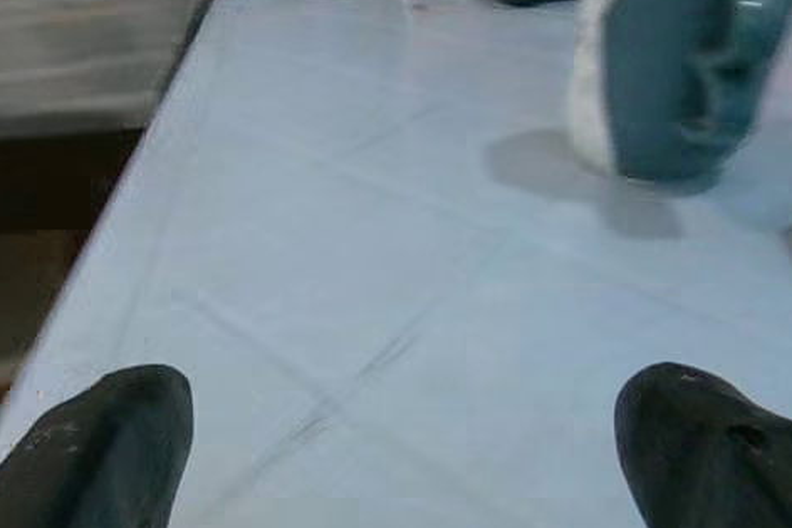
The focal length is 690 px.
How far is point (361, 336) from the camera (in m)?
0.217
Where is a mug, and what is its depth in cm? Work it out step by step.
Location: (687, 62)
Opposite edges: (576, 52), (767, 76)
Apparent span = √((767 - 576)² + (76 - 52)²) = 193 px
True span ≈ 6.6 cm
Depth = focal length × true span / apparent span = 690 × 6.6 / 193 = 23.6 cm
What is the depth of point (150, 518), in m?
0.086
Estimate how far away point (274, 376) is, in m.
0.206
